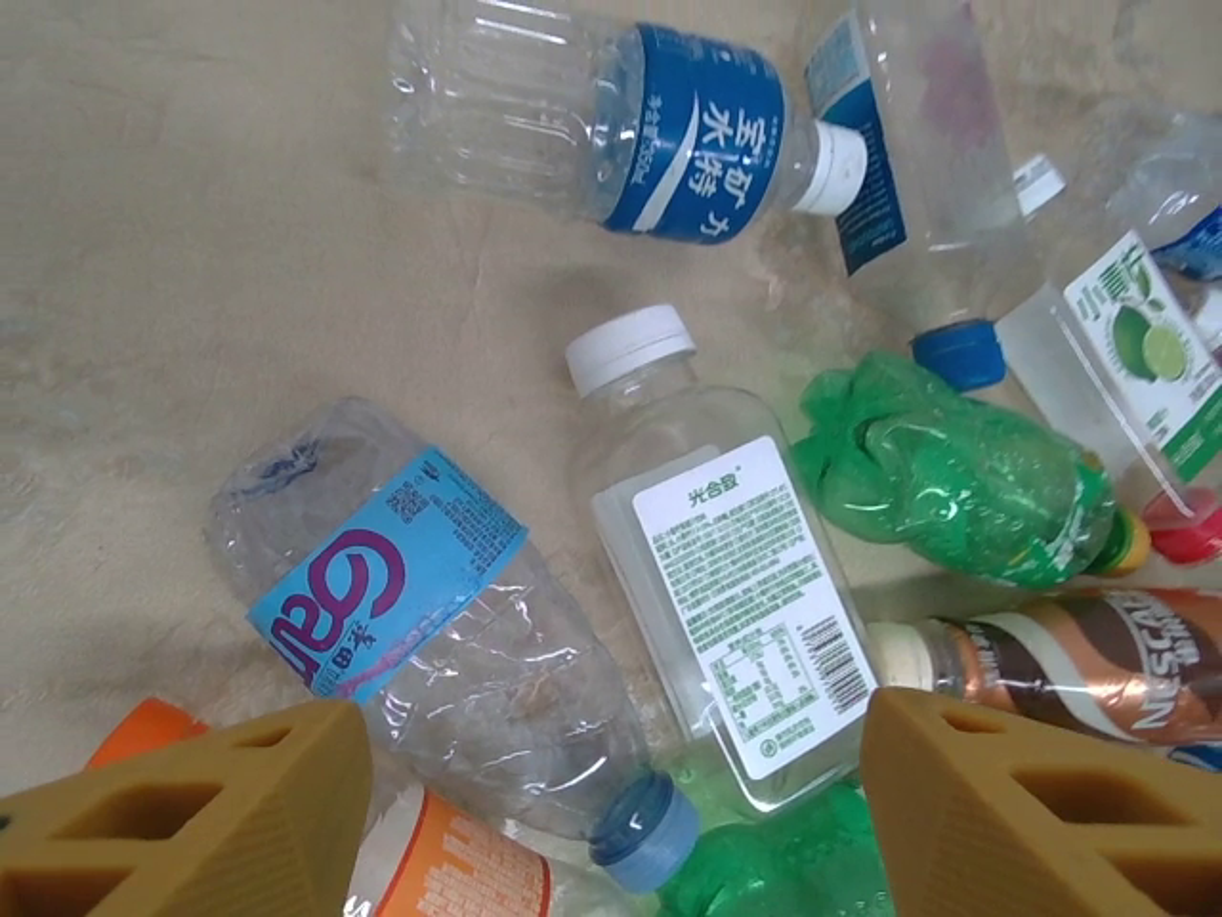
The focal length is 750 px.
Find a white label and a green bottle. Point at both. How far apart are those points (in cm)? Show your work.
White label: pixel (753, 593), depth ≈ 22.8 cm
Green bottle: pixel (923, 467), depth ≈ 23.1 cm
Offset in the image plane ≈ 6.6 cm
Depth offset = 23.1 - 22.8 = 0.3 cm
Distance = sqrt(offset in the image plane^2 + depth offset^2) = sqrt(6.6^2 + 0.3^2) = 6.6 cm
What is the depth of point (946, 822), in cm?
7.2
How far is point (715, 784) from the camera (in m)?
0.232
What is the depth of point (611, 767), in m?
0.216
